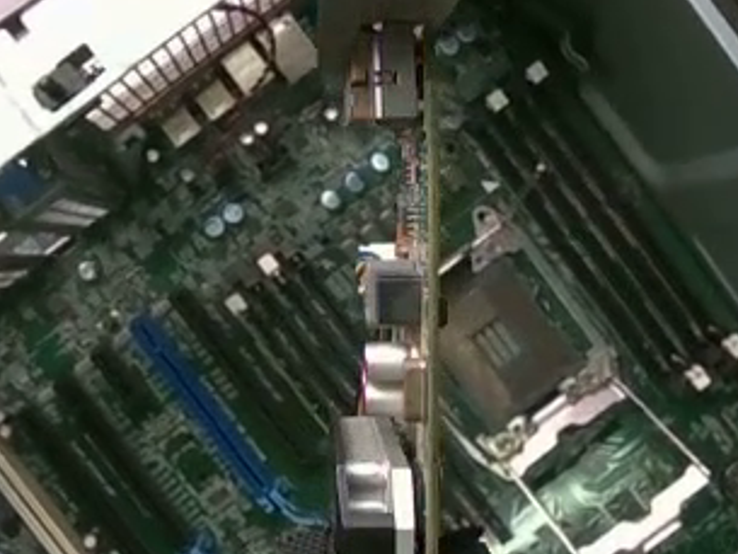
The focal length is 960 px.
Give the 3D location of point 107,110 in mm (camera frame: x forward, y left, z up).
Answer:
(334, 93, 59)

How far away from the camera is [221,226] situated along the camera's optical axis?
393 millimetres

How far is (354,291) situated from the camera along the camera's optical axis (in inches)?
15.88

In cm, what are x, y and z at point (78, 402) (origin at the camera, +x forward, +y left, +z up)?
(39.2, 12.1, -5.2)

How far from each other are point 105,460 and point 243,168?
136mm

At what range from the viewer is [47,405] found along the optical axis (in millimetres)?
397

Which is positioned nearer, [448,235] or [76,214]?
[76,214]

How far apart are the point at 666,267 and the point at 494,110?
10.2cm

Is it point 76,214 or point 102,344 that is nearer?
point 76,214

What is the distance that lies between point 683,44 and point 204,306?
0.214 m

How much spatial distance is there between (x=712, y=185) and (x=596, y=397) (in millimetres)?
101

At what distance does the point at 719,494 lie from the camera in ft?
1.370

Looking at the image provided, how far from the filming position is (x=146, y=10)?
0.252m

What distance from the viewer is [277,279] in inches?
15.51

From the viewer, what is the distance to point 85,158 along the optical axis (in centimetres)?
33.3

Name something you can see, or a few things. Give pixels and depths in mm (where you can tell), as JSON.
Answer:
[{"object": "gpu", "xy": [395, 410]}, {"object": "motherboard", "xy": [289, 264], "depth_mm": 398}]

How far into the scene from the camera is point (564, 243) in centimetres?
41.0

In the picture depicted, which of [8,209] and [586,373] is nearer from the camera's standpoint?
[8,209]
